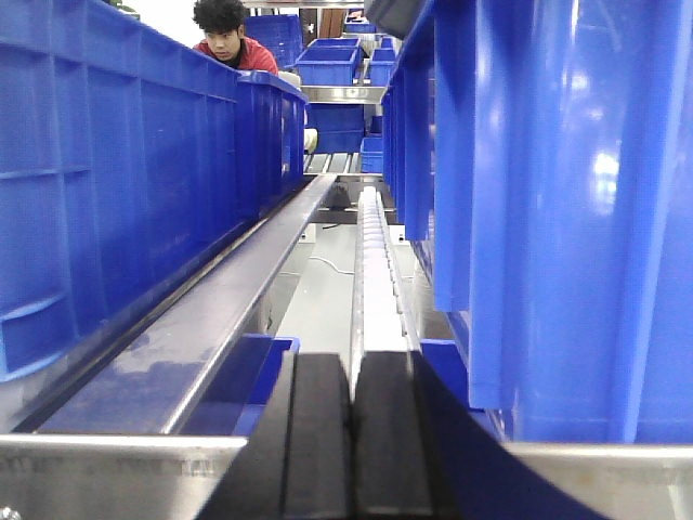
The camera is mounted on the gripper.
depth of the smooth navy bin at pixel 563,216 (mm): 165
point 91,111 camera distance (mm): 262
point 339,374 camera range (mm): 99
